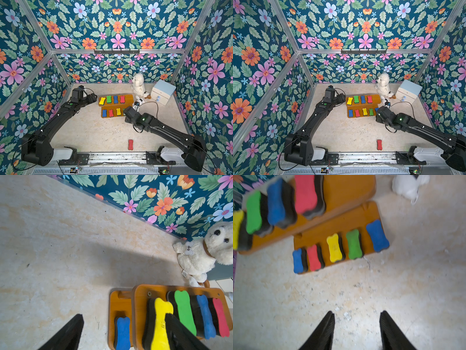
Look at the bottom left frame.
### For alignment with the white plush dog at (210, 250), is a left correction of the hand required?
no

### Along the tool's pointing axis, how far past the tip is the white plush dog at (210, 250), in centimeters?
27.8 centimeters

